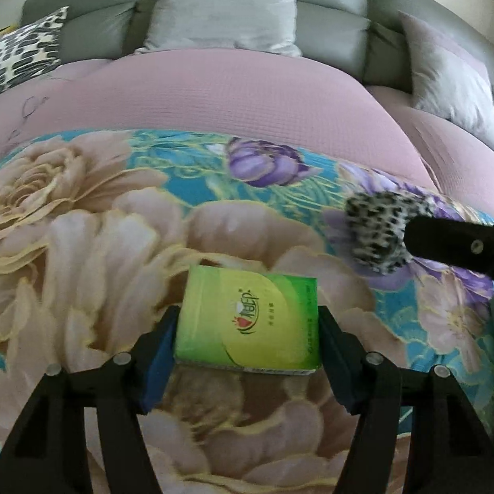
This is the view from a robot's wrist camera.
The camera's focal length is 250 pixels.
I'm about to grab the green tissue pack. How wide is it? 61 millimeters wide.
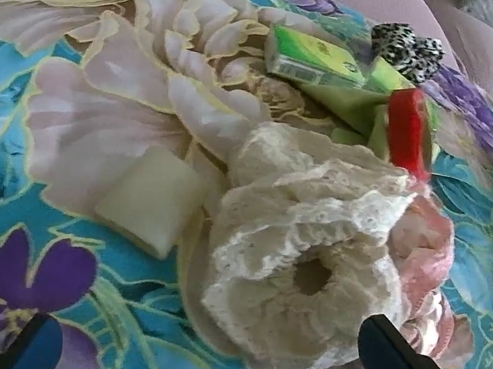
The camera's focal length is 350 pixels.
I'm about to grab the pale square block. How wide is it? 36 millimeters wide.
